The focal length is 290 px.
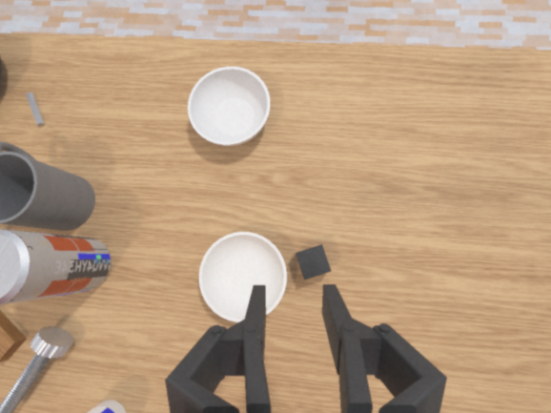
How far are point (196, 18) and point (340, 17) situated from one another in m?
0.593

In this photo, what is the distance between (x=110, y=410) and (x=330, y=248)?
30.7 centimetres

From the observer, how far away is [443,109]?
37.3 cm

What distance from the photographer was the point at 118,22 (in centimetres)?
126.3

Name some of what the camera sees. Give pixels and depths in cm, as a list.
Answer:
- can (33, 266): 25.6 cm
- mug (14, 188): 34.7 cm
- block (313, 261): 32.1 cm
- bolt (45, 349): 31.9 cm
- bowl (239, 273): 35.1 cm

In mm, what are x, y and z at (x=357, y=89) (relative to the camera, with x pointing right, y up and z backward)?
(107, 152, -385)

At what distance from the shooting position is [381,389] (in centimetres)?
32.4

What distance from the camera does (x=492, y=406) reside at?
31.4cm

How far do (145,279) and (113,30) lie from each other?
1334mm

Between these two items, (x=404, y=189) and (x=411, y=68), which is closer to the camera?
(x=404, y=189)

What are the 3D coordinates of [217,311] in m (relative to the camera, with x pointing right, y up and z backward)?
(-0.064, -0.116, -0.322)

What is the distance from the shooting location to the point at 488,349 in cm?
32.4

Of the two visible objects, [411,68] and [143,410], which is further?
[411,68]

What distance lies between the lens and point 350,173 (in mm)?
367

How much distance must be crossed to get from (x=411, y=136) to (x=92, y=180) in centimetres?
41.4

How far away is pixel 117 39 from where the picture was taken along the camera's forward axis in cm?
42.1

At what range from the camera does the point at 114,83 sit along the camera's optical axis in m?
0.410

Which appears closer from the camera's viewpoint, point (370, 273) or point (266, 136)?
point (370, 273)
